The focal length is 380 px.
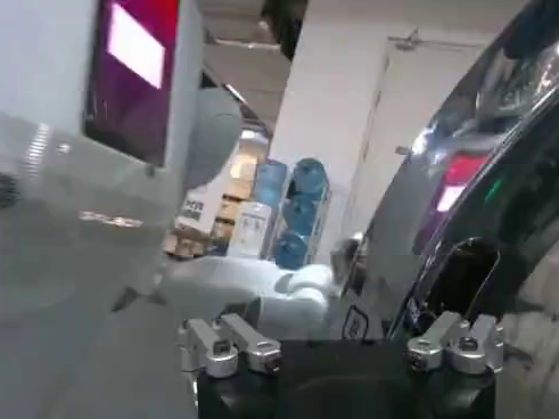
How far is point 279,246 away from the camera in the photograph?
1.584 metres

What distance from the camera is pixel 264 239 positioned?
1.585 metres

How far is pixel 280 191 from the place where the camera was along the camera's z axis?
1.641m

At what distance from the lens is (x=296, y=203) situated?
1.590 metres

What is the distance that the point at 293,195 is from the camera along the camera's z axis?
1.611m
